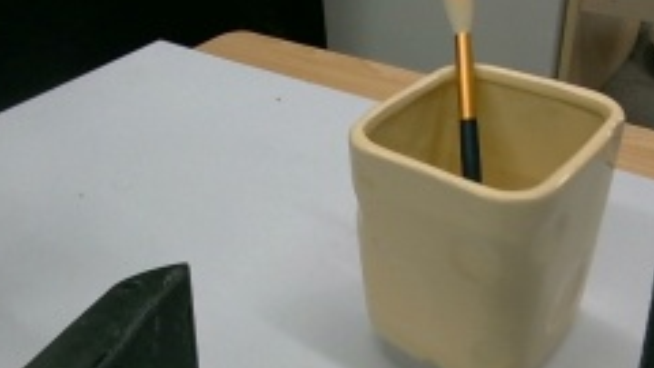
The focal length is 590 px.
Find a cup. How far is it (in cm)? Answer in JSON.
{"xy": [475, 249], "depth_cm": 19.6}
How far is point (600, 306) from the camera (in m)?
0.288
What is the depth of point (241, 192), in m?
0.386
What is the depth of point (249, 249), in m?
0.342
